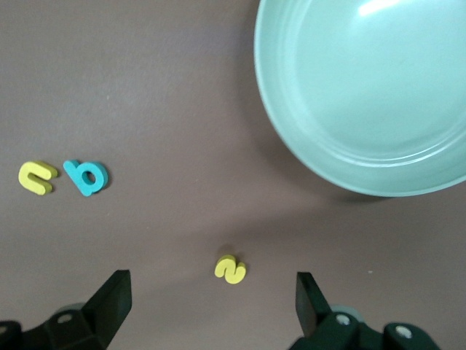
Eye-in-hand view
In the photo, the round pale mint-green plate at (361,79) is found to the right of the gripper.
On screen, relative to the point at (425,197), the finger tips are lower.
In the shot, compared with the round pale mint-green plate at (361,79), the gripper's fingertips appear lower.
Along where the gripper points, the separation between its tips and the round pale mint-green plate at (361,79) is 5.2 cm.
